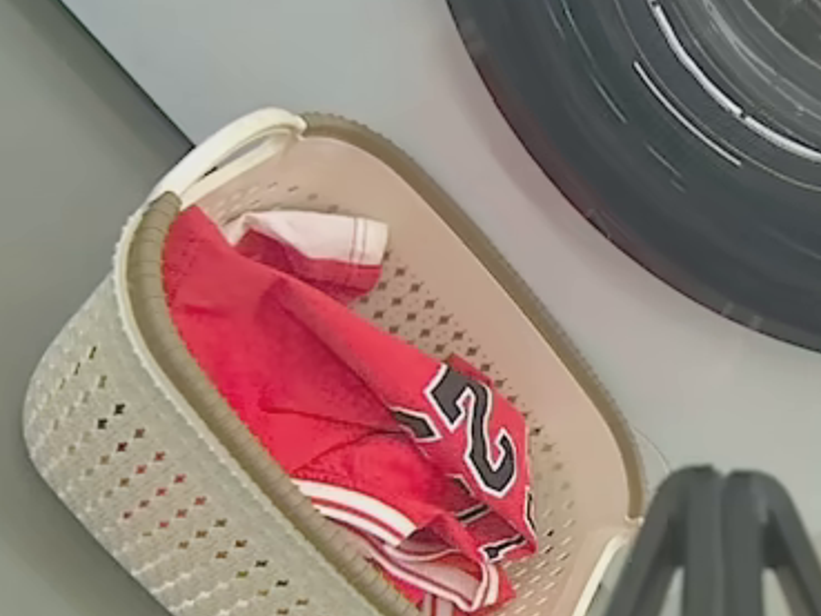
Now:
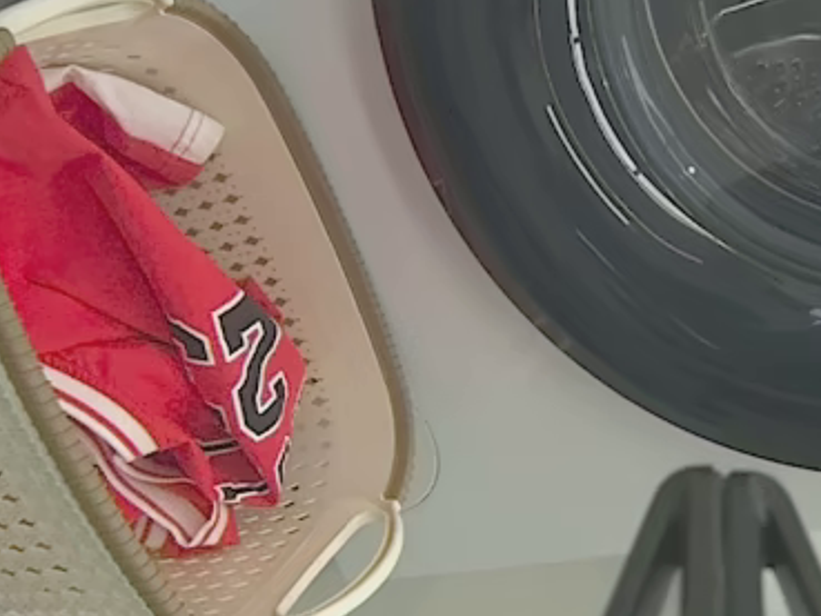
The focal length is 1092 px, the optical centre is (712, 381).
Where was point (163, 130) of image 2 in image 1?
[337, 244]
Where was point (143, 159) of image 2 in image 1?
[329, 276]
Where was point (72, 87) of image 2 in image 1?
[251, 233]
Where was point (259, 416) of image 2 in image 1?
[495, 474]
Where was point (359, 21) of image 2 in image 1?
[470, 84]
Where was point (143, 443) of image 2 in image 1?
[403, 526]
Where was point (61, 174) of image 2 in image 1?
[260, 307]
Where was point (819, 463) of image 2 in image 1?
out of view
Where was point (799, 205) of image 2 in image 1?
out of view
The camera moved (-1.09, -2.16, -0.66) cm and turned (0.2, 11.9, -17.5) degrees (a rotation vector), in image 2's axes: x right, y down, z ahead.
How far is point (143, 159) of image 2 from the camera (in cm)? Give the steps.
Match in image 1: (329, 276)
Lens distortion: too large to triangulate
Estimated depth ≈ 51.0 cm
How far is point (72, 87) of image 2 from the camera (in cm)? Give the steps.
Match in image 1: (251, 233)
Lens distortion: too large to triangulate
Estimated depth ≈ 46.9 cm
